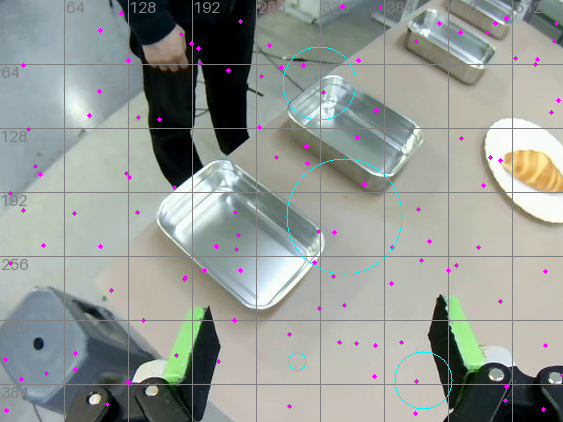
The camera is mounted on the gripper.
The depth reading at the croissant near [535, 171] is 54.3cm.
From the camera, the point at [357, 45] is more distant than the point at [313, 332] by 163.6cm.
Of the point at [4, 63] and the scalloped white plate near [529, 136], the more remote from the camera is the point at [4, 63].
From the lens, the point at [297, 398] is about 40.8cm away.
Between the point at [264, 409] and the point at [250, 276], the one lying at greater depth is the point at [250, 276].
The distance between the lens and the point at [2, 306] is 129.2cm.
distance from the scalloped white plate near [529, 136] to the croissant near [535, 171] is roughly 11.6cm
